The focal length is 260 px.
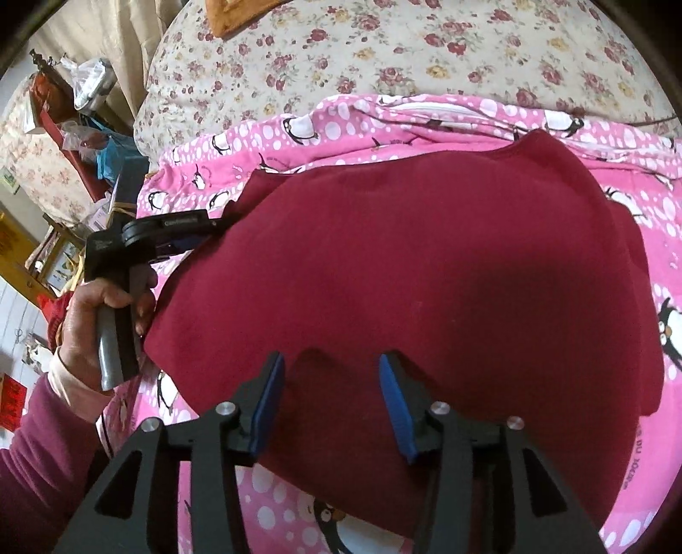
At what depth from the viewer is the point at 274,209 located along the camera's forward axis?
8.12 inches

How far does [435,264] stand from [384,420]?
7.7 cm

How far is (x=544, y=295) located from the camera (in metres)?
0.090

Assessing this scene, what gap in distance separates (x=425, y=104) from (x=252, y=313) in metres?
0.256

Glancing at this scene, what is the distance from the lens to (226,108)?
0.386 meters

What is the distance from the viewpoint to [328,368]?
120 millimetres

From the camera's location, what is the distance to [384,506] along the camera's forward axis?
0.075m

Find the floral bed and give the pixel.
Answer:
(384, 56)

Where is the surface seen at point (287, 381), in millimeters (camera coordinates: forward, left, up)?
(122, 21, -44)

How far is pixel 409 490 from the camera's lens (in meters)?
0.076

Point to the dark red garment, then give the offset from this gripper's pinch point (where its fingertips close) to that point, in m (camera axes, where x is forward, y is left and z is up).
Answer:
[405, 264], offset (0.002, -0.038, 0.050)

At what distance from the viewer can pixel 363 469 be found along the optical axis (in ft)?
0.288

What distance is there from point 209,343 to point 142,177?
0.595ft

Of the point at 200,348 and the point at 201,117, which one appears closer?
the point at 200,348

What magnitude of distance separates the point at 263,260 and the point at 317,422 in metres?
0.113

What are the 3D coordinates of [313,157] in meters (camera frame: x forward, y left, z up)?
(0.314, 0.022, 0.177)

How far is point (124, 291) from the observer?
0.183 metres

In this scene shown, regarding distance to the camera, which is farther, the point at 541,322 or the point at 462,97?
the point at 462,97

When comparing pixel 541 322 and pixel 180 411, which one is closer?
pixel 541 322
